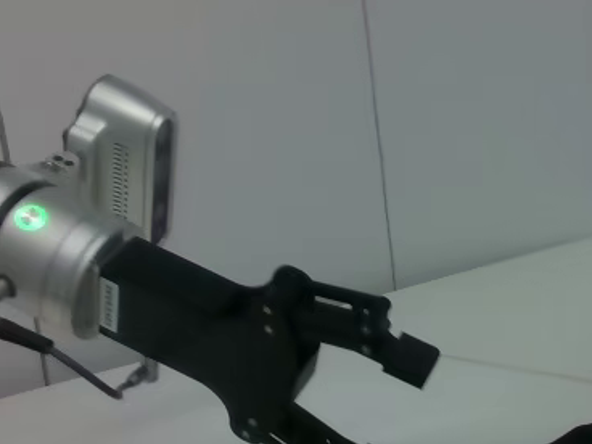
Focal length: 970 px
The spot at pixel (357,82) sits 1.052 m from the camera.
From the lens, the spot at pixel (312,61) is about 1.023 m away.
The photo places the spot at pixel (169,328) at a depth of 0.432 m.
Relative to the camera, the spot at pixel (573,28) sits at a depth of 1.206 m.
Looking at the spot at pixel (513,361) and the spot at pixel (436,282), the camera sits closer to the spot at pixel (513,361).
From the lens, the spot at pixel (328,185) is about 1.039 m away.
